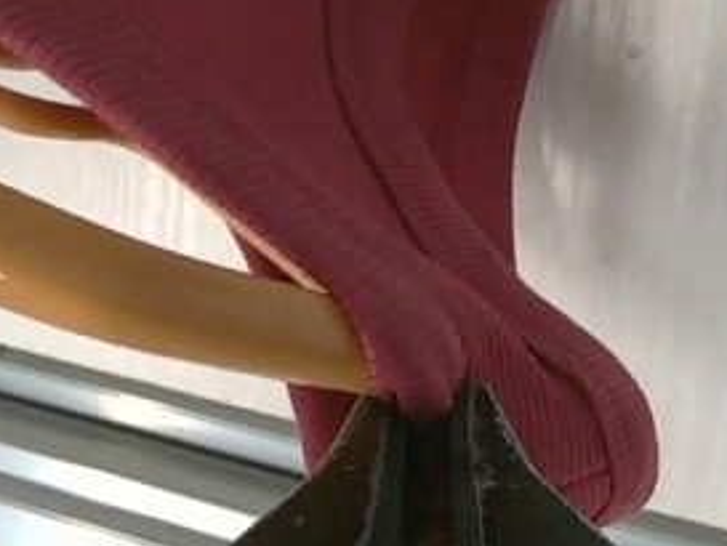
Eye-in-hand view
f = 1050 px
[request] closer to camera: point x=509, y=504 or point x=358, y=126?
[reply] Out of point x=509, y=504 and point x=358, y=126, closest to the camera is point x=509, y=504.
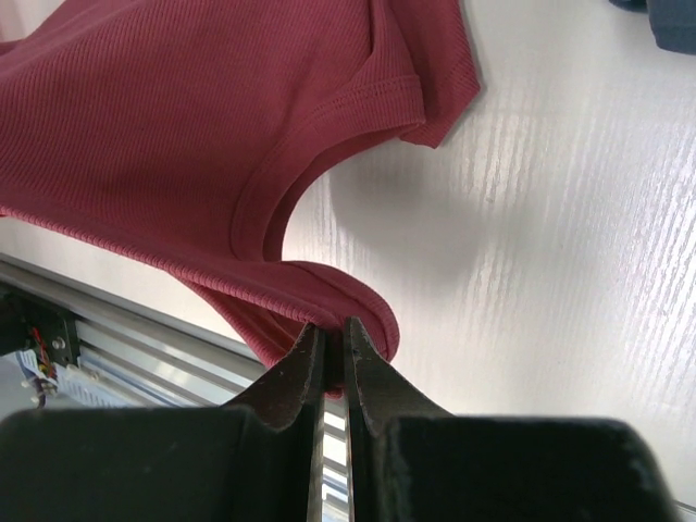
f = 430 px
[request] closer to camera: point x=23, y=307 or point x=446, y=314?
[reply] Out of point x=23, y=307 and point x=446, y=314, closest to the camera is point x=446, y=314.
